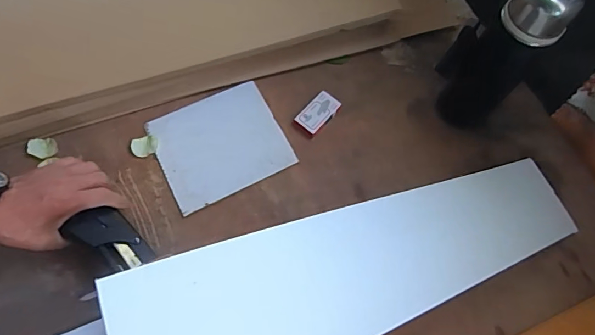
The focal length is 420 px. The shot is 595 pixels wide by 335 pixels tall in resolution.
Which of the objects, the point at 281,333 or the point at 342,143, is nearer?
the point at 281,333

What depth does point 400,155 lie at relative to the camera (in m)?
0.620

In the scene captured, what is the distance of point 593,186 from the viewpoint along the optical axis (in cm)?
63.4

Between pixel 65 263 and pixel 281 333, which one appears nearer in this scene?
pixel 281 333

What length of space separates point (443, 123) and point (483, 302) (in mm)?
257

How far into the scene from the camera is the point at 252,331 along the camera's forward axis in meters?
0.346

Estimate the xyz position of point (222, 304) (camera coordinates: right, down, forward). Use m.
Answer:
(-0.059, 0.108, 0.347)

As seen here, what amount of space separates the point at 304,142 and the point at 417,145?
0.169m

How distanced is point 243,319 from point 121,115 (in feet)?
1.279

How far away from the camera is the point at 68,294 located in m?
0.524

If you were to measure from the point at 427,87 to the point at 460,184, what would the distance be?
19.9cm

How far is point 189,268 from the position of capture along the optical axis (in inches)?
13.70

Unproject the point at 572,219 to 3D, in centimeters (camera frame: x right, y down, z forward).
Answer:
(39.0, 7.3, 59.8)

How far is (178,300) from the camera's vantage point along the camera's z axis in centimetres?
33.9

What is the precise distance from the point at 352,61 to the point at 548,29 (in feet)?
0.972

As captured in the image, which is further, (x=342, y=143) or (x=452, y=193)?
(x=342, y=143)

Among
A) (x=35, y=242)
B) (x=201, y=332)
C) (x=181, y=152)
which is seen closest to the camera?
(x=201, y=332)

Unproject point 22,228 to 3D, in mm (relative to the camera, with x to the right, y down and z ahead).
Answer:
(-292, 64, 464)

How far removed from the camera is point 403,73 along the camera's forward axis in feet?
2.226

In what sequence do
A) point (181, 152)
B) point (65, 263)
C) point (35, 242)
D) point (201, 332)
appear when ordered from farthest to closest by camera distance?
point (181, 152), point (65, 263), point (35, 242), point (201, 332)

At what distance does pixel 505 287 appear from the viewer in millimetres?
563

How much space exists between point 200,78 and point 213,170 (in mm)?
133

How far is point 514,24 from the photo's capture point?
47.0cm
